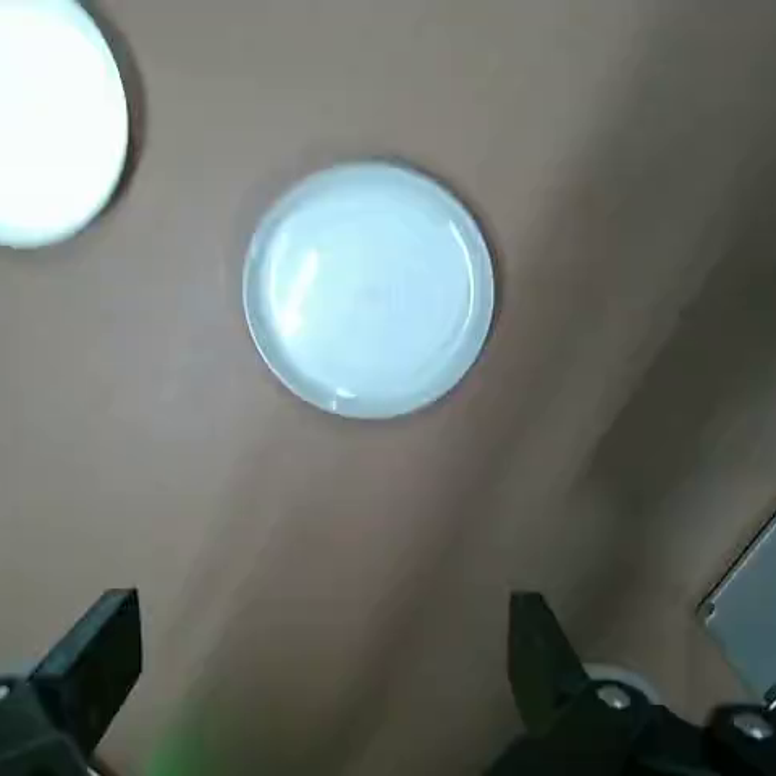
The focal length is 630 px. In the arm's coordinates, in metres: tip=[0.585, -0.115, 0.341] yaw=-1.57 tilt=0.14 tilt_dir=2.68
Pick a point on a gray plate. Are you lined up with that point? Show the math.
Gray plate: at (366, 286)
Where the gripper would land: (386, 350)
Error right in the picture ≈ -0.015 m
Error up in the picture ≈ 0.049 m
Picture right, in the arm's axes = (cos(yaw), sin(yaw)) = (cos(-1.57), sin(-1.57)) = (0.001, -1.000)
Picture up, in the arm's axes = (-sin(yaw), cos(yaw)) = (1.000, 0.001)
Move = error right × picture right + error up × picture up = -0.015 × (0.001, -1.000) + 0.049 × (1.000, 0.001) = (0.049, 0.015) m
Goal = tip + move = (0.585, -0.115) + (0.049, 0.015) = (0.634, -0.100) m
Length of the move = √(0.049² + 0.015²) = 0.051 m
Lined up (within 0.02 m)? 0.051 ≥ 0.02, so no
